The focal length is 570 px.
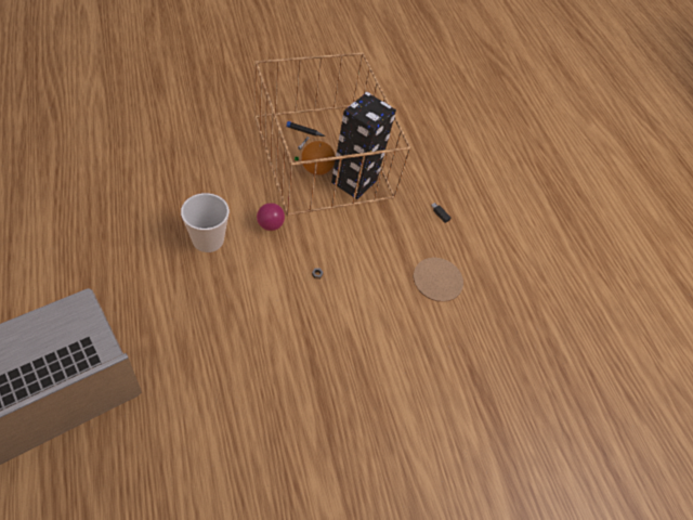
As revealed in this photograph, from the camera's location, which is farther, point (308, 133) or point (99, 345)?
point (308, 133)

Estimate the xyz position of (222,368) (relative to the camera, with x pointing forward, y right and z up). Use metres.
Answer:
(0.990, -0.214, -0.188)

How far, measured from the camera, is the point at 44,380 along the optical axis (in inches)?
36.40

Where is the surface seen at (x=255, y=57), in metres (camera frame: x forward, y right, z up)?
(1.463, -0.234, 0.518)

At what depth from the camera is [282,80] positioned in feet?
4.688

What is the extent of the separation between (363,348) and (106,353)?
442 mm

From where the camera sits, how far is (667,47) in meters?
1.773

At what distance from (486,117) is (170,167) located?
793 millimetres

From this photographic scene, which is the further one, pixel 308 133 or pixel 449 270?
pixel 308 133

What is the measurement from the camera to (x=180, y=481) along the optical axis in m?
0.880

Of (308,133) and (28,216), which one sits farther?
(308,133)

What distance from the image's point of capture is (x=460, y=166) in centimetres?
134.9

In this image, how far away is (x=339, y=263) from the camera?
1.145 m

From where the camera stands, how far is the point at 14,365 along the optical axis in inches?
36.71

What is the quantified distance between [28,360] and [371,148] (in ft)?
2.339

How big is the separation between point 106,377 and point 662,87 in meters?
1.658

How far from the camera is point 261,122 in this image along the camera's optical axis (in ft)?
4.383
